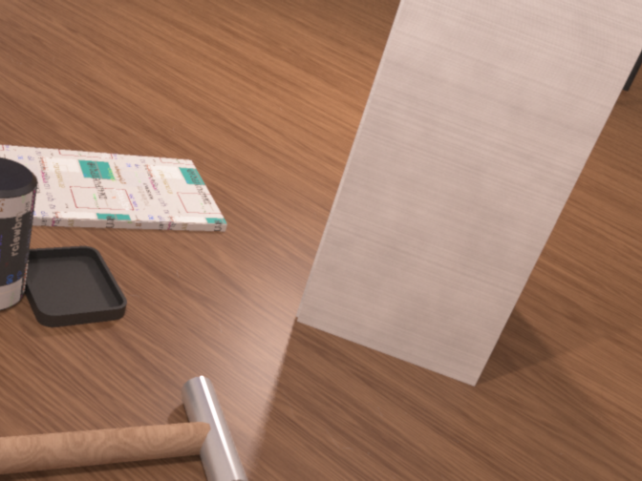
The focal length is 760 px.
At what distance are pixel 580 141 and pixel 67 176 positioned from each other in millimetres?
571

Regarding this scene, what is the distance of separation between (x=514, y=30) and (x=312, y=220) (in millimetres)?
434

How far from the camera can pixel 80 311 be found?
0.687m

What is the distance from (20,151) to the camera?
0.910 m

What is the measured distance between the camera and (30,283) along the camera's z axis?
0.701m

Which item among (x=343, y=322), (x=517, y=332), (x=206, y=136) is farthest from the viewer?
(x=206, y=136)

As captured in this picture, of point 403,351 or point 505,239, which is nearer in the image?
point 505,239

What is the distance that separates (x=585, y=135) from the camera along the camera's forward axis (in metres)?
0.645

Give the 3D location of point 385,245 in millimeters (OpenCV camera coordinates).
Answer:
(62, 5, 731)

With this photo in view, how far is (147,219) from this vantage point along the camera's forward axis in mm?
858

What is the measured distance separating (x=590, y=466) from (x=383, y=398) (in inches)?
8.33

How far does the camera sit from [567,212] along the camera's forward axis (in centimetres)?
128.8

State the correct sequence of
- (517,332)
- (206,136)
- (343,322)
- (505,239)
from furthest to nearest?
(206,136) → (517,332) → (343,322) → (505,239)

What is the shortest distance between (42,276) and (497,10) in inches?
18.81

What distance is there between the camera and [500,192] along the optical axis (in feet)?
2.242

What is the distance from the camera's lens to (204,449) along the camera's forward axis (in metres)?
0.581

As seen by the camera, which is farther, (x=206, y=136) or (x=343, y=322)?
(x=206, y=136)

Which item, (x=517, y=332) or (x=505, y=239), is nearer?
(x=505, y=239)

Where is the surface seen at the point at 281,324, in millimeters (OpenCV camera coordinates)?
(-40, 85, 778)

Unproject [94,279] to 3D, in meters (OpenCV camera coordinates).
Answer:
(-0.220, 0.038, 0.751)

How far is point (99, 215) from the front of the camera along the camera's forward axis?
839 mm

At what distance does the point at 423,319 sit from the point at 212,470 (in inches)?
11.05

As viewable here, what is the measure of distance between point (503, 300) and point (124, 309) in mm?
359
